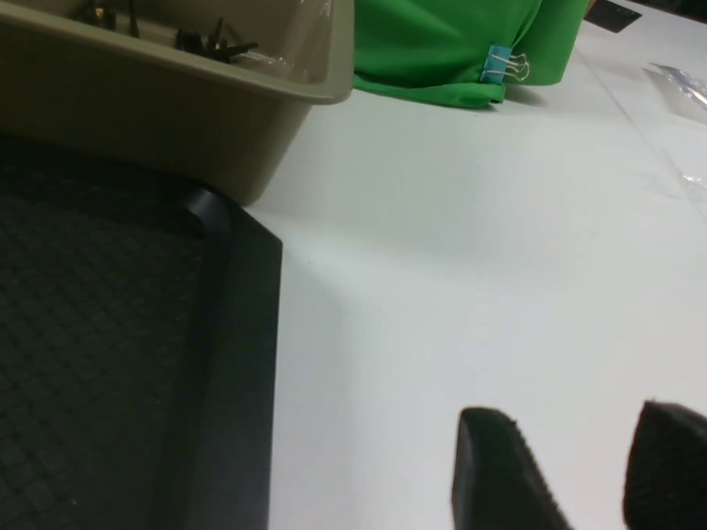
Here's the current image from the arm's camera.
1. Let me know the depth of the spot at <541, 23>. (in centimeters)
65.4 cm
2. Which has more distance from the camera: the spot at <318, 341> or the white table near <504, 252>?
the white table near <504, 252>
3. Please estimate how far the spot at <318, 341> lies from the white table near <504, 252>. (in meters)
0.172 m
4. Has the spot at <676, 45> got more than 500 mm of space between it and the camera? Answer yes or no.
yes
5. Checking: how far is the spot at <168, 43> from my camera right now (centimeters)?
58.0 cm
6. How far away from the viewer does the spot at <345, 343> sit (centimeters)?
35.7 cm
